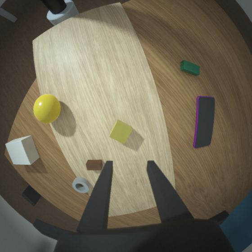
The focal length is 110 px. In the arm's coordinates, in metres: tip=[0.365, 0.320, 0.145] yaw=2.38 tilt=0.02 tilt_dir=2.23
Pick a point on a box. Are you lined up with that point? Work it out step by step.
Box: at (22, 150)
Spot straight below the gripper: (125, 132)
Offset right in the image ≈ -0.288 m
Offset up in the image ≈ -0.055 m
Image right, in the arm's axes = (cos(yaw), sin(yaw)) = (cos(2.38), sin(2.38)) = (-0.724, 0.690)
Image up, in the arm's axes = (-sin(yaw), cos(yaw)) = (-0.690, -0.724)
Move = offset right * image right + offset up * image up = -0.288 * (-0.724, 0.690) + (-0.055) * (-0.690, -0.724) = (0.246, -0.159) m
New position = tip + move = (0.365, 0.320) + (0.246, -0.159) = (0.611, 0.161) m
Length of the move = sqrt(0.246^2 + (-0.159)^2) = 0.293 m
Lined up (within 0.02 m)? 0.293 >= 0.02, so no
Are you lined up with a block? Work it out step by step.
Block: at (120, 131)
Spot straight below the gripper: (125, 132)
Offset right in the image ≈ -0.009 m
Offset up in the image ≈ 0.002 m
Image right, in the arm's axes = (cos(yaw), sin(yaw)) = (cos(2.38), sin(2.38)) = (-0.724, 0.690)
Image up, in the arm's axes = (-sin(yaw), cos(yaw)) = (-0.690, -0.724)
Move = offset right * image right + offset up * image up = -0.009 * (-0.724, 0.690) + 0.002 * (-0.690, -0.724) = (0.005, -0.008) m
New position = tip + move = (0.365, 0.320) + (0.005, -0.008) = (0.370, 0.312) m
Length of the move = sqrt(0.005^2 + (-0.008)^2) = 0.009 m
Lined up (within 0.02 m)? 0.009 < 0.02, so yes
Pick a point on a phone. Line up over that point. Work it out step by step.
Phone: at (204, 121)
Spot straight below the gripper: (125, 132)
Offset right in the image ≈ 0.224 m
Offset up in the image ≈ 0.020 m
Image right, in the arm's axes = (cos(yaw), sin(yaw)) = (cos(2.38), sin(2.38)) = (-0.724, 0.690)
Image up, in the arm's axes = (-sin(yaw), cos(yaw)) = (-0.690, -0.724)
Move = offset right * image right + offset up * image up = 0.224 * (-0.724, 0.690) + 0.020 * (-0.690, -0.724) = (-0.176, 0.140) m
New position = tip + move = (0.365, 0.320) + (-0.176, 0.140) = (0.189, 0.460) m
Length of the move = sqrt((-0.176)^2 + 0.140^2) = 0.225 m
Lined up already (within 0.02 m)? 0.225 >= 0.02, so no
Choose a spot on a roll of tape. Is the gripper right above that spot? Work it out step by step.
Roll of tape: at (79, 187)
Spot straight below the gripper: (125, 132)
Offset right in the image ≈ -0.138 m
Offset up in the image ≈ -0.191 m
Image right, in the arm's axes = (cos(yaw), sin(yaw)) = (cos(2.38), sin(2.38)) = (-0.724, 0.690)
Image up, in the arm's axes = (-sin(yaw), cos(yaw)) = (-0.690, -0.724)
Move = offset right * image right + offset up * image up = -0.138 * (-0.724, 0.690) + (-0.191) * (-0.690, -0.724) = (0.232, 0.043) m
New position = tip + move = (0.365, 0.320) + (0.232, 0.043) = (0.597, 0.363) m
Length of the move = sqrt(0.232^2 + 0.043^2) = 0.236 m
Lined up (within 0.02 m)? 0.236 >= 0.02, so no
